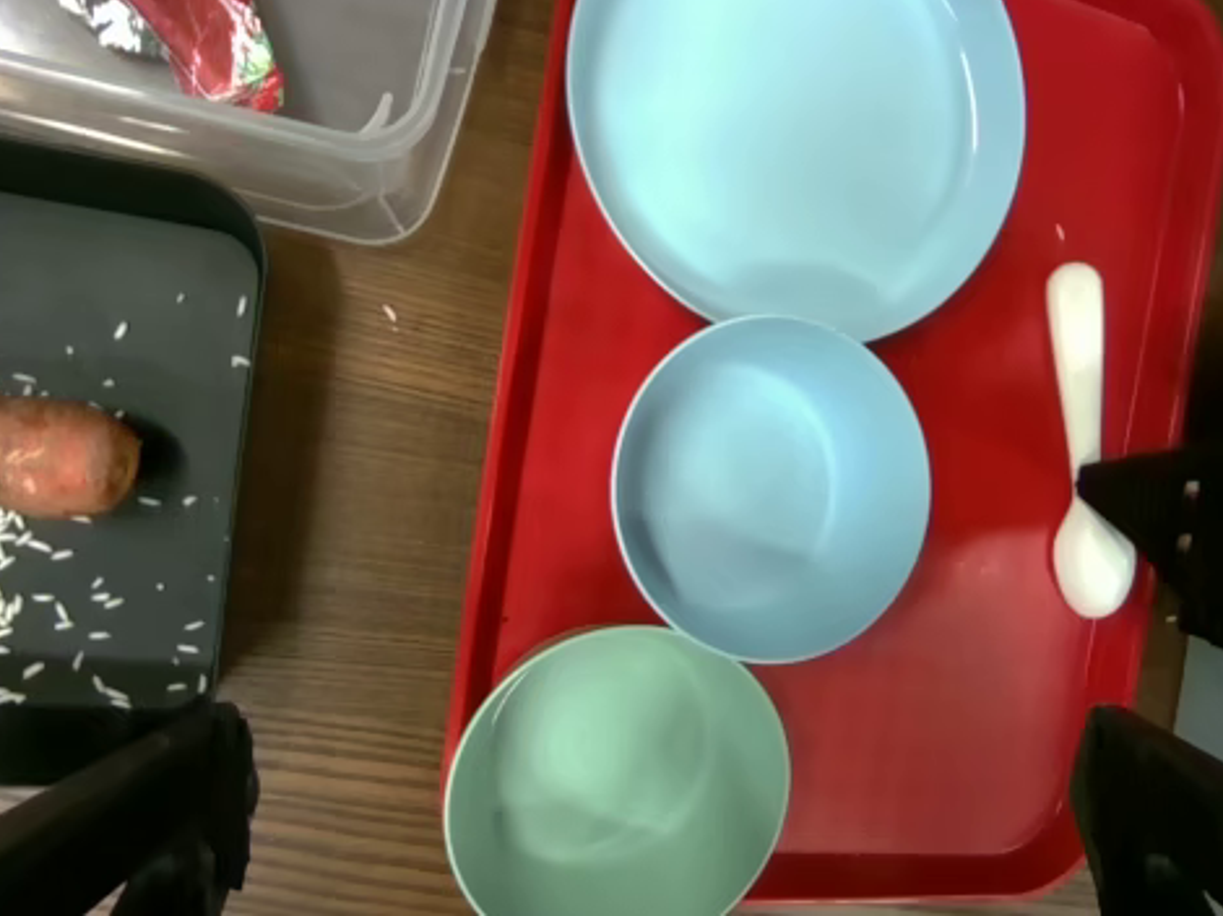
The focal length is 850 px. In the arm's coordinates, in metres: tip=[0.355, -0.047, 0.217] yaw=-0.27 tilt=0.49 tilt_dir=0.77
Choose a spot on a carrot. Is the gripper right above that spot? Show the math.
Carrot: pixel (29, 451)
Spot straight below the gripper: (511, 517)
Error right in the picture ≈ -0.139 m
Error up in the picture ≈ 0.026 m
Picture right, in the arm's axes = (cos(yaw), sin(yaw)) = (cos(-0.27), sin(-0.27)) = (0.964, -0.267)
Picture up, in the arm's axes = (-sin(yaw), cos(yaw)) = (0.267, 0.964)
Move = error right · picture right + error up · picture up = -0.139 · (0.964, -0.267) + 0.026 · (0.267, 0.964) = (-0.127, 0.062) m
New position = tip + move = (0.355, -0.047) + (-0.127, 0.062) = (0.228, 0.015) m
Distance to move = √((-0.127)² + 0.062²) = 0.141 m
Lined up (within 0.02 m)? 0.141 ≥ 0.02, so no
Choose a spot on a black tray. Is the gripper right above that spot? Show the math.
Black tray: pixel (92, 238)
Spot straight below the gripper: (511, 517)
Error right in the picture ≈ -0.135 m
Error up in the picture ≈ 0.093 m
Picture right, in the arm's axes = (cos(yaw), sin(yaw)) = (cos(-0.27), sin(-0.27)) = (0.964, -0.267)
Picture up, in the arm's axes = (-sin(yaw), cos(yaw)) = (0.267, 0.964)
Move = error right · picture right + error up · picture up = -0.135 · (0.964, -0.267) + 0.093 · (0.267, 0.964) = (-0.105, 0.126) m
New position = tip + move = (0.355, -0.047) + (-0.105, 0.126) = (0.250, 0.079) m
Distance to move = √((-0.105)² + 0.126²) = 0.164 m
Lined up (within 0.02 m)? 0.164 ≥ 0.02, so no
